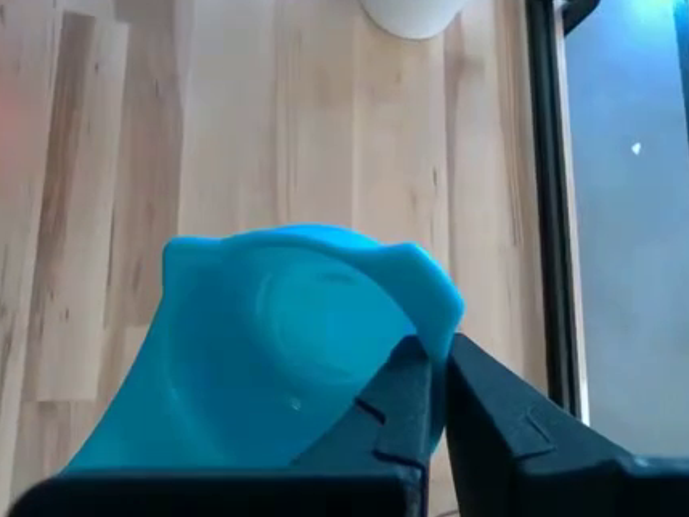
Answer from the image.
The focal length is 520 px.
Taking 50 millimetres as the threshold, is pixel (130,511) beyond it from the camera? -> Nope
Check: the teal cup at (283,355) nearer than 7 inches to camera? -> Yep
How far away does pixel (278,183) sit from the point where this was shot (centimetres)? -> 42.3
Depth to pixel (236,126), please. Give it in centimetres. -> 42.2
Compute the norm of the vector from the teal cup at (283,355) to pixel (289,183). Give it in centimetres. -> 31.2
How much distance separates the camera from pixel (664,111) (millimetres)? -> 1781
